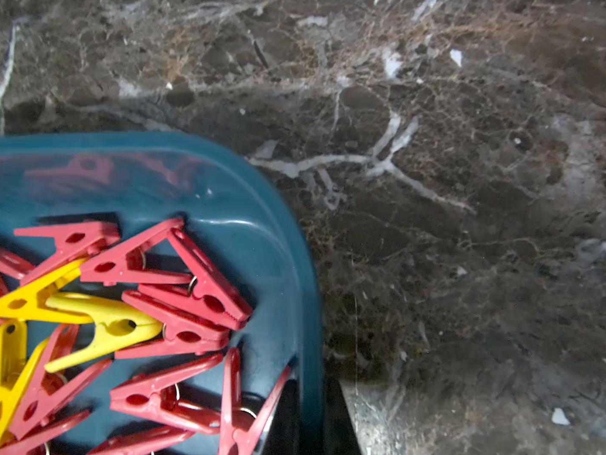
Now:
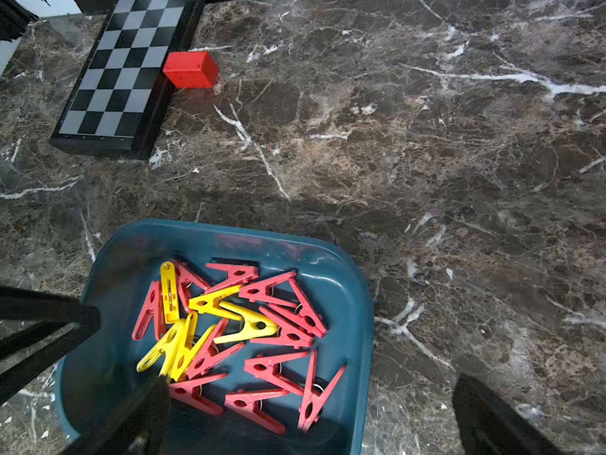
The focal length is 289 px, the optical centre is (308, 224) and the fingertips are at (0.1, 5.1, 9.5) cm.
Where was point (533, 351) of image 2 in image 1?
[602, 155]
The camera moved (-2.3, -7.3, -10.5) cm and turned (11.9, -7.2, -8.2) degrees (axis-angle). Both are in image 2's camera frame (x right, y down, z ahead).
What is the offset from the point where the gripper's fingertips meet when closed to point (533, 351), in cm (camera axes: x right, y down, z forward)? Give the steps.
Same point in image 1: (602, 155)
Lens distortion: small
With the camera's turn undone = (602, 155) rotated by (-11.9, 7.2, 8.2) degrees = (686, 261)
Disparity in x = 686 - 533 = 153 px
Pixels from centre = 686 - 308 = 378 px
Depth = (focal length * move right - pixels from centre * move ahead) / disparity = (289 * (-2.3) - 378 * (-10.5)) / 153 = (-664.7 - (-3969)) / 153 = 3304.3 / 153 = 21.6 cm
Right of the camera ~ 17.0 cm
Down from the camera ~ 8.9 cm
Offset = (right, down, depth) - fingertips = (17.0, 8.9, 21.6) - (0.1, 5.1, 9.5) = (16.9, 3.8, 12.1) cm
Between the fingers? no
